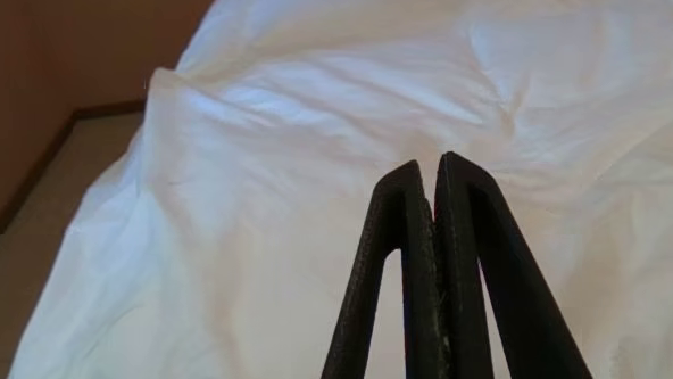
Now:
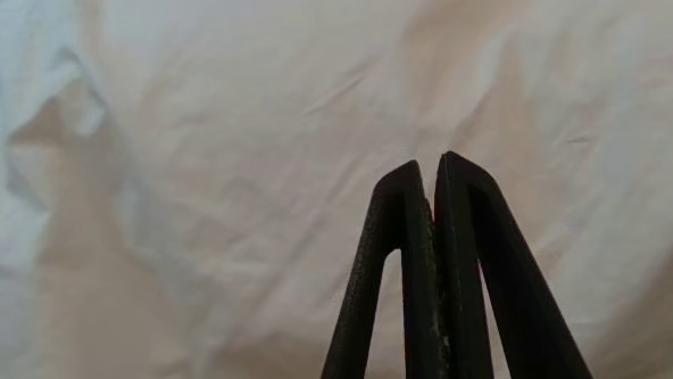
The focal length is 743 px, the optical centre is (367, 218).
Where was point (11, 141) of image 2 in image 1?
out of view
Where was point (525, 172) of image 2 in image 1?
out of view
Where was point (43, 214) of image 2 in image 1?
out of view
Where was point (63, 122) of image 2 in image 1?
out of view
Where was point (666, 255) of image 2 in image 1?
out of view
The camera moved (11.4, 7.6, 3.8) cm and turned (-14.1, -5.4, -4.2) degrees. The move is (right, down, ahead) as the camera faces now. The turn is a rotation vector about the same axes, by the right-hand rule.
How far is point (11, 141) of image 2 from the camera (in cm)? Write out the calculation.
Same point in image 1: out of view, so can't triangulate
Depth by eye ≈ 40.9 cm
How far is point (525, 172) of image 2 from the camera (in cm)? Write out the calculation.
Same point in image 1: out of view, so can't triangulate
Depth by eye ≈ 38.0 cm
